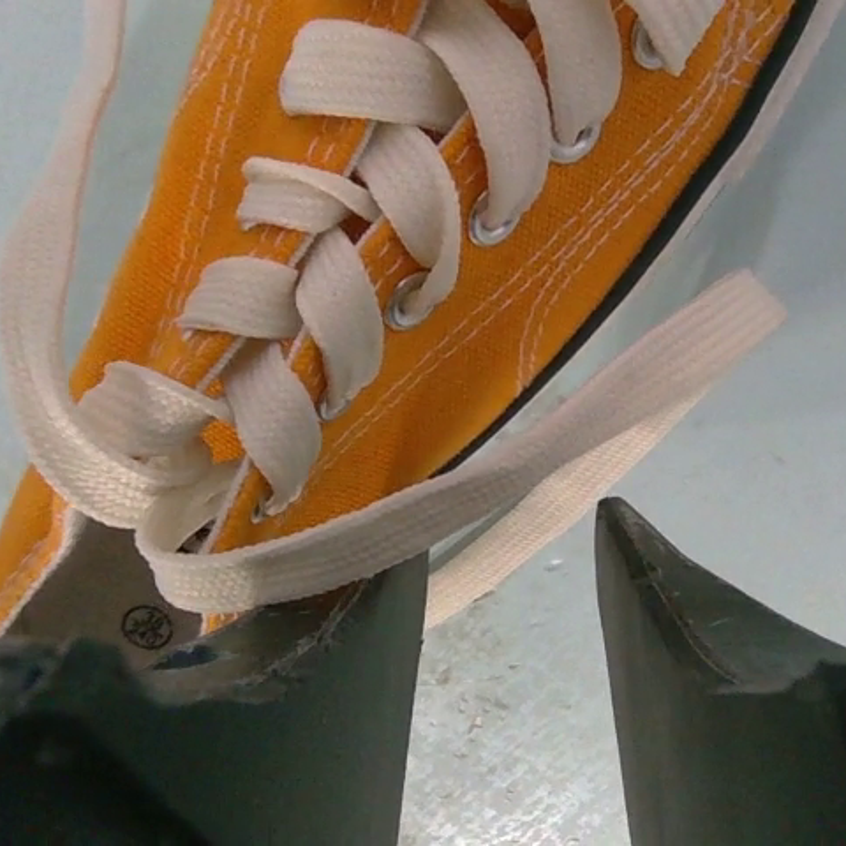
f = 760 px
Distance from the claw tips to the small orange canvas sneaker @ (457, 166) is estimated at 7.4 cm.
